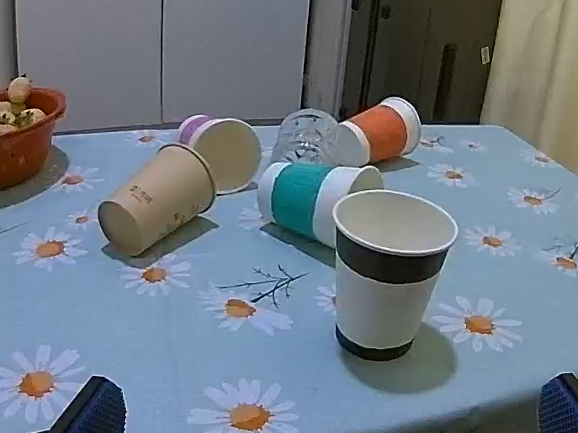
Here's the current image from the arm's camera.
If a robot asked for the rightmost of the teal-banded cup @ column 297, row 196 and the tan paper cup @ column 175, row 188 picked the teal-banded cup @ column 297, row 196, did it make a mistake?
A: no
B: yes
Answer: A
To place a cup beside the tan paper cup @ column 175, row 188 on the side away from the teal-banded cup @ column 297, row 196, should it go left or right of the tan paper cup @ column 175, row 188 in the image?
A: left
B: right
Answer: A
